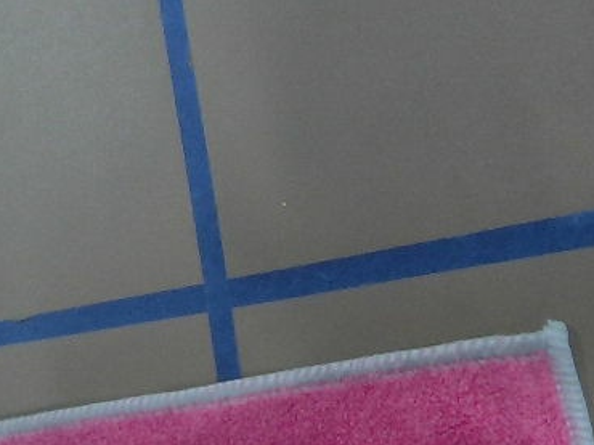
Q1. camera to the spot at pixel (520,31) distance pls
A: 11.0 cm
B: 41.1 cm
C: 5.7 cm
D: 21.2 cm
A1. D: 21.2 cm

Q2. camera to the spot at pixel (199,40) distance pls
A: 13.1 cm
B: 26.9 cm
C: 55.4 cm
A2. B: 26.9 cm

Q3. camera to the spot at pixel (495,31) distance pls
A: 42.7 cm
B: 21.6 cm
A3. B: 21.6 cm

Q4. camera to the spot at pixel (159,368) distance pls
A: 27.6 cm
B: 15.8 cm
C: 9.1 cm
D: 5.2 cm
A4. A: 27.6 cm

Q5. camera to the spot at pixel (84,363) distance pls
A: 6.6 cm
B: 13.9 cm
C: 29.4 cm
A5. C: 29.4 cm

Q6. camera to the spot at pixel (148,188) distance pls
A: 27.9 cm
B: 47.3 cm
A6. A: 27.9 cm

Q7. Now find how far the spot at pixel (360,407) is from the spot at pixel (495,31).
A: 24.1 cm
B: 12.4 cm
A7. B: 12.4 cm

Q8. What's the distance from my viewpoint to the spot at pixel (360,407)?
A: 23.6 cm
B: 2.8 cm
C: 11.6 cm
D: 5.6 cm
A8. A: 23.6 cm

